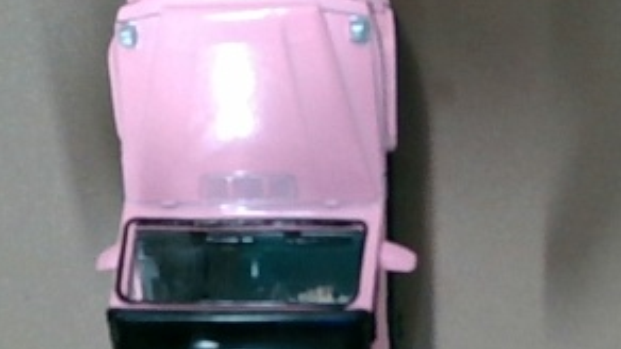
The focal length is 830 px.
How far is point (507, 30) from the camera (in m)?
0.16
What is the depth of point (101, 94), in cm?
17.2
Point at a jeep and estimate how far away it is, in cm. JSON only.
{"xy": [258, 147], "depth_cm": 14.7}
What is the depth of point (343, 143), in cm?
14.7
